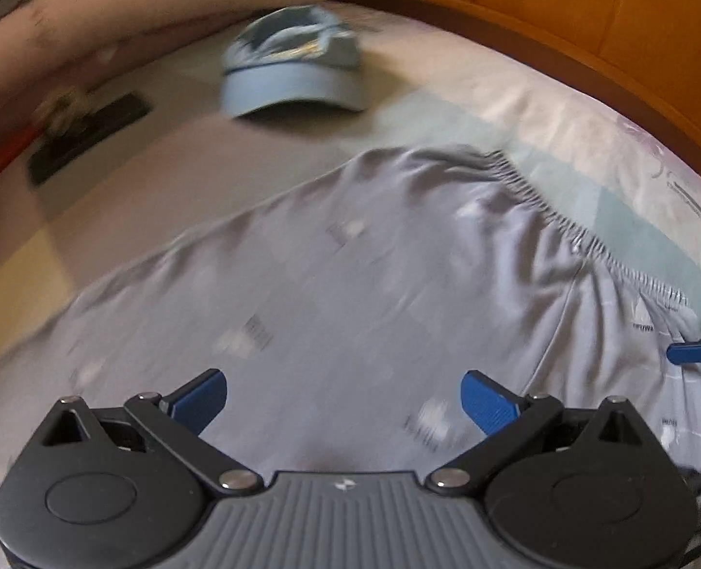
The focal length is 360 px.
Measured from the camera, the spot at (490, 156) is 28.4 centimeters away.
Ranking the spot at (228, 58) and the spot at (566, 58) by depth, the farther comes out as the spot at (566, 58).
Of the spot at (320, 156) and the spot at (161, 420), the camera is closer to the spot at (161, 420).
